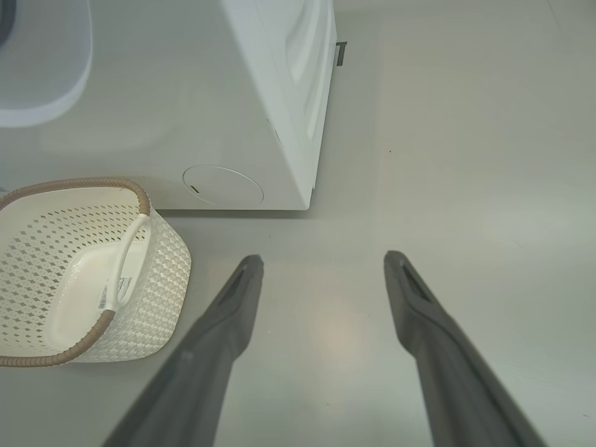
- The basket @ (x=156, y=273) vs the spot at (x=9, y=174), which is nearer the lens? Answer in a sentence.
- Between the basket @ (x=156, y=273) and the spot at (x=9, y=174), the one that comes first in depth is the basket @ (x=156, y=273).
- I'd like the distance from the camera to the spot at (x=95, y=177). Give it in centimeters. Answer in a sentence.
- The camera is separated from the spot at (x=95, y=177) by 43.7 centimeters.
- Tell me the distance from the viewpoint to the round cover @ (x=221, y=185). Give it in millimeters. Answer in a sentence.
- The round cover @ (x=221, y=185) has a depth from the camera of 406 millimeters.
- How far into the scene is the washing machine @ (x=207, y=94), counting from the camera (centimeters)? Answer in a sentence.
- The camera is separated from the washing machine @ (x=207, y=94) by 27.1 centimeters.
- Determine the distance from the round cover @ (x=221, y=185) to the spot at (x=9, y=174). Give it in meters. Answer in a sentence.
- As the crow flies, the round cover @ (x=221, y=185) to the spot at (x=9, y=174) is 0.336 meters.
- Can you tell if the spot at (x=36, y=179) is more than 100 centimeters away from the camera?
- No.
